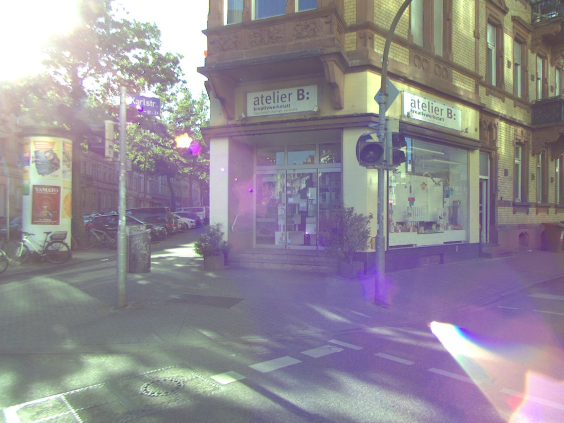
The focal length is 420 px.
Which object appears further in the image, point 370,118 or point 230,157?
point 230,157

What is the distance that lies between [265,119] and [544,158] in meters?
13.5

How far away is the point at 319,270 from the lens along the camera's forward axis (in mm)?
9508

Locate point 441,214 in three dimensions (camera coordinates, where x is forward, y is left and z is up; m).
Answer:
(12.02, -4.56, -0.07)

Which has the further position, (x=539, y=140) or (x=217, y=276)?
(x=539, y=140)

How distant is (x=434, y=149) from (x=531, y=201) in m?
5.06

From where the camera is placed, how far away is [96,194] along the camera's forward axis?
57.4 m

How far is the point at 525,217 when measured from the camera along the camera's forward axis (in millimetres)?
15520

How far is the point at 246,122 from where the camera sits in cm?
1015

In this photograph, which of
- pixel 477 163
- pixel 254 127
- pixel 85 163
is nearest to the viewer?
pixel 254 127

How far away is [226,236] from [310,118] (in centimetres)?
352

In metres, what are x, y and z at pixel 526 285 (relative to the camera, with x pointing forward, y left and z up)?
(9.04, -5.24, -1.53)

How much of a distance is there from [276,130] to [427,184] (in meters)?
4.94

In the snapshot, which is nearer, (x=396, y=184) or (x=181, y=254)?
(x=396, y=184)

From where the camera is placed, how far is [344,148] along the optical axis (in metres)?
9.44

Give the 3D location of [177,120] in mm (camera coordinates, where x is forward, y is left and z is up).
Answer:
(43572, 10933, 9139)

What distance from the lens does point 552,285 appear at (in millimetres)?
9650

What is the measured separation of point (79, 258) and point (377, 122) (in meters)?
10.8

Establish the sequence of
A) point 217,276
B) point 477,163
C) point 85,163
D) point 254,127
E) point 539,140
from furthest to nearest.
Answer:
point 85,163 → point 539,140 → point 477,163 → point 254,127 → point 217,276

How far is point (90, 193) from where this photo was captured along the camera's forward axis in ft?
182

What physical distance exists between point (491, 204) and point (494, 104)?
3.20m

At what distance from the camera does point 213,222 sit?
35.2 ft

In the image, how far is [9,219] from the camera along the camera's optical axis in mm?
15192
